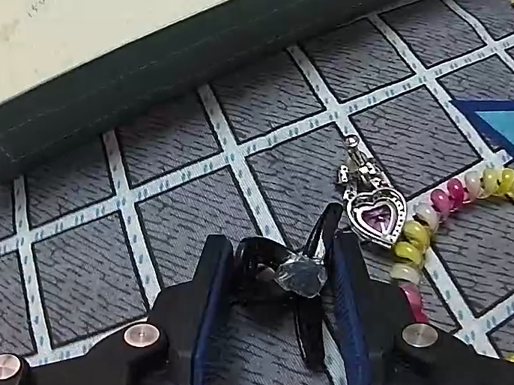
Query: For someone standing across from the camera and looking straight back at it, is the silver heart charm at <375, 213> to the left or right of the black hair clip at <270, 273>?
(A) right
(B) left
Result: (B) left
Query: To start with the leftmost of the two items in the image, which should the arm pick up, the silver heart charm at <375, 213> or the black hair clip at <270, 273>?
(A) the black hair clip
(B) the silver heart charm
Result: (A) the black hair clip
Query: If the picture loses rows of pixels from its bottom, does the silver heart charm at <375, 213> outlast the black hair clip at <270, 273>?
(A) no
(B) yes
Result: (B) yes
